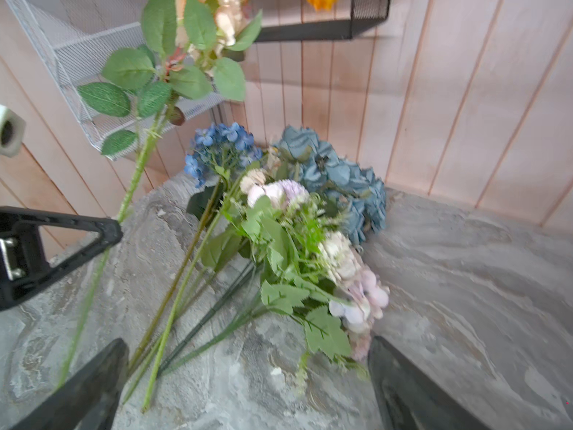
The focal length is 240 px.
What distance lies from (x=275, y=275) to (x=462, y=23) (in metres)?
0.401

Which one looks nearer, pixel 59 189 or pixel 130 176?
pixel 59 189

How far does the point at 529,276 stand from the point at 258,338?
1.144 feet

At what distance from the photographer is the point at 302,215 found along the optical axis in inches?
11.19

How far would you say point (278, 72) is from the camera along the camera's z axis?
21.71 inches

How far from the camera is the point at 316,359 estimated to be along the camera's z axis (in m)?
0.296

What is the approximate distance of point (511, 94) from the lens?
38.3 cm

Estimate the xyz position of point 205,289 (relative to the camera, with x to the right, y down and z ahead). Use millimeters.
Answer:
(-129, 109, 365)

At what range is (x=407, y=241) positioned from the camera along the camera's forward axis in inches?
16.16

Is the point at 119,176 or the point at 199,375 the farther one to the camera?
the point at 119,176

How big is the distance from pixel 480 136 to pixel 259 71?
0.442m

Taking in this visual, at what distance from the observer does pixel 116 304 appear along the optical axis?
1.155 ft

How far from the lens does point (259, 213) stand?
0.903 ft

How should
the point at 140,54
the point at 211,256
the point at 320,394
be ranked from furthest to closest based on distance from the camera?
the point at 211,256, the point at 320,394, the point at 140,54

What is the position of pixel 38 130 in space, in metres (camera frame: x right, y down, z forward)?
(-0.489, -0.157, 0.405)

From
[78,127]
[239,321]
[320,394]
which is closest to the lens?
[320,394]

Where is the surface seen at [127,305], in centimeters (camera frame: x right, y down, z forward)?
(-25.1, 13.5, 35.0)

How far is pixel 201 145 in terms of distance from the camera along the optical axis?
1.719 ft

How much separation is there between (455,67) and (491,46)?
39 mm

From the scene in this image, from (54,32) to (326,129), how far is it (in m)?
0.549

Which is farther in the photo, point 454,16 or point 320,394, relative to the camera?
point 454,16

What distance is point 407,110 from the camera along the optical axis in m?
0.459

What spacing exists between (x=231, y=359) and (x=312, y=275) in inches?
5.95
